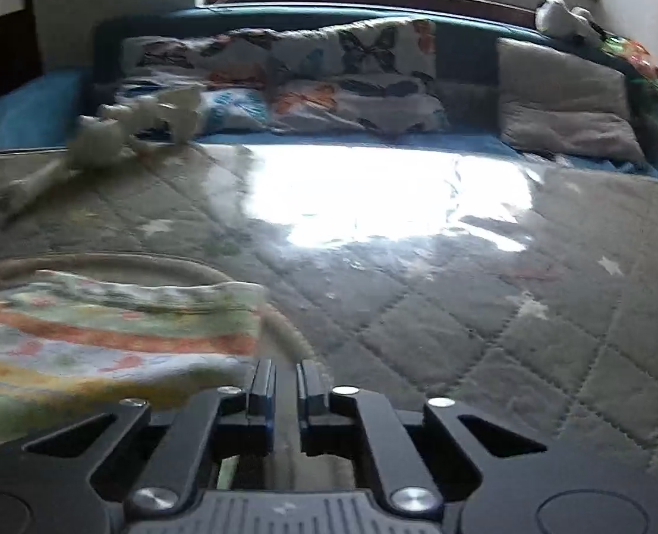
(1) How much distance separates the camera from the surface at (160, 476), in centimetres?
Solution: 5.8 centimetres
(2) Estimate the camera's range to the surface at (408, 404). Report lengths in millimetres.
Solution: 184 millimetres
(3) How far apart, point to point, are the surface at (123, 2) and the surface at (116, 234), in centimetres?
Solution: 171.9 centimetres
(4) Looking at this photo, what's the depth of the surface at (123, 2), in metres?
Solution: 1.435 metres
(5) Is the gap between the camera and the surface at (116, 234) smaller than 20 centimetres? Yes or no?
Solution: No
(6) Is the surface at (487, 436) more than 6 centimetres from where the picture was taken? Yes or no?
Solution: Yes
